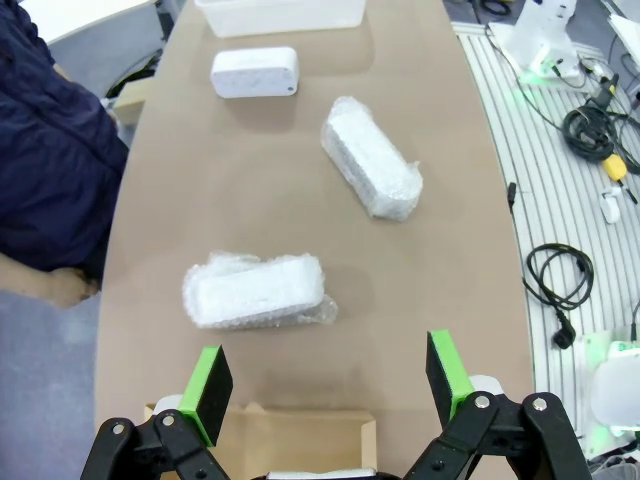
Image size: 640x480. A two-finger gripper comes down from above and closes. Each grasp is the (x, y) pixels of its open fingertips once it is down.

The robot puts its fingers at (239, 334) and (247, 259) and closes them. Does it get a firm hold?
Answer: Yes

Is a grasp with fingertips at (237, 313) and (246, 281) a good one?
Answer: No

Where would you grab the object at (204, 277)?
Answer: [[254, 332], [257, 258]]

